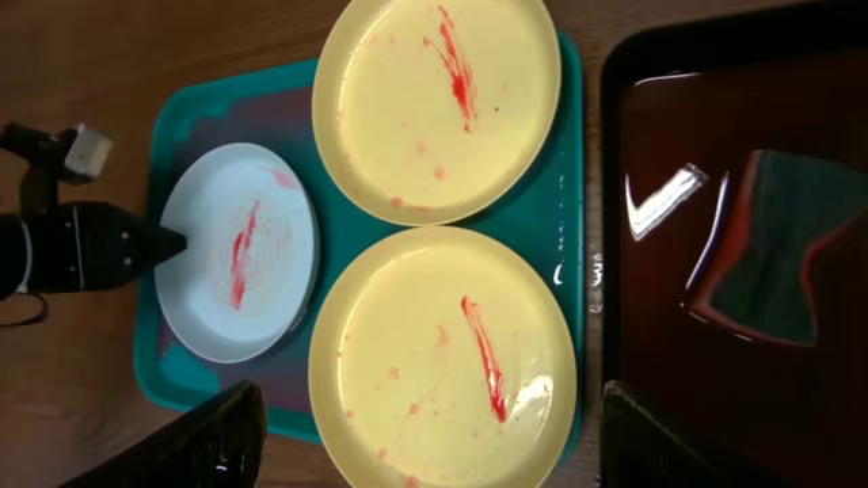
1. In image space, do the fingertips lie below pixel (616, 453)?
No
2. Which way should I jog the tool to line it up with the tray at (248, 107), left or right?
Left
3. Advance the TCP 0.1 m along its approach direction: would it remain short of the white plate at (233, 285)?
Yes
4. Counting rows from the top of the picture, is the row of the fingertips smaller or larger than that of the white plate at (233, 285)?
Larger
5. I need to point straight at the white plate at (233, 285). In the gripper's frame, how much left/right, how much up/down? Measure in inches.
Left: 7.0 in, down: 5.1 in
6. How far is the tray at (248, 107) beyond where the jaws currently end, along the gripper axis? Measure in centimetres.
Approximately 35.5 cm
